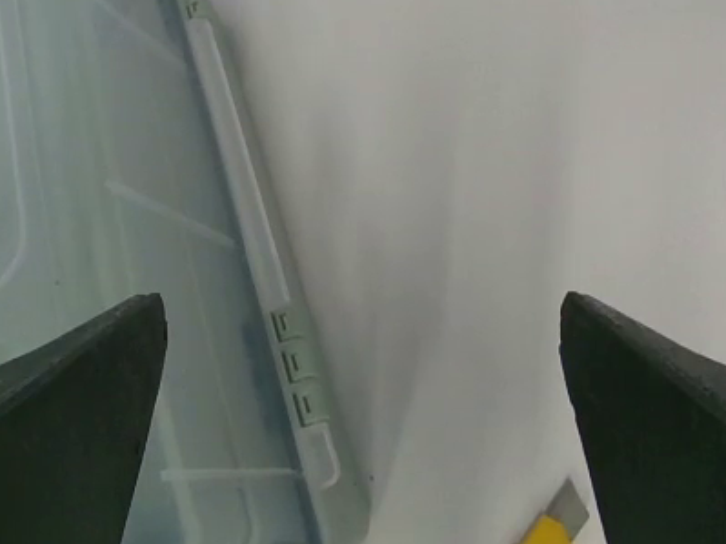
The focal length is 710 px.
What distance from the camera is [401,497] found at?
40.0 centimetres

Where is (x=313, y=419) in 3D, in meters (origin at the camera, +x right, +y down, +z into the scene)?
(-0.021, 0.062, 0.306)

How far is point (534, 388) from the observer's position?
393 mm

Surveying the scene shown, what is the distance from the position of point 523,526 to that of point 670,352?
0.970ft

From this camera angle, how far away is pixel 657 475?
0.335 feet

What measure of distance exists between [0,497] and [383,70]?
428mm

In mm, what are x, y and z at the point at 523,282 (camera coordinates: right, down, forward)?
(92, 5, 408)

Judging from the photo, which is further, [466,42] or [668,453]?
[466,42]

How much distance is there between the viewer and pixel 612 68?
0.43m

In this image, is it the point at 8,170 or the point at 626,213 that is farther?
the point at 626,213

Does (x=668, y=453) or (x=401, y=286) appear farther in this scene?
(x=401, y=286)

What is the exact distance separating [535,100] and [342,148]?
0.421 feet

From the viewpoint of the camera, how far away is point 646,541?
10.7 centimetres

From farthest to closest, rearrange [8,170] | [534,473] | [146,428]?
[534,473]
[8,170]
[146,428]

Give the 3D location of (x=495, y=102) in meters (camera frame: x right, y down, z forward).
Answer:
(0.084, -0.109, 0.444)

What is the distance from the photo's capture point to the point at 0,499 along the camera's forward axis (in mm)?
86

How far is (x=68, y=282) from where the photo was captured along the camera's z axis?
248 millimetres

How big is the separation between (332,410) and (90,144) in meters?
0.15

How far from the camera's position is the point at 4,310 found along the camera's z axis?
0.830 feet

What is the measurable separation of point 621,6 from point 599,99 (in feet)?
0.22

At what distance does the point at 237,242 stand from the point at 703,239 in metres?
0.25

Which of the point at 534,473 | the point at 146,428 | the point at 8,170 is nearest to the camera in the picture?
the point at 146,428

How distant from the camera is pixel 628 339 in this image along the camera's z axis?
113 millimetres
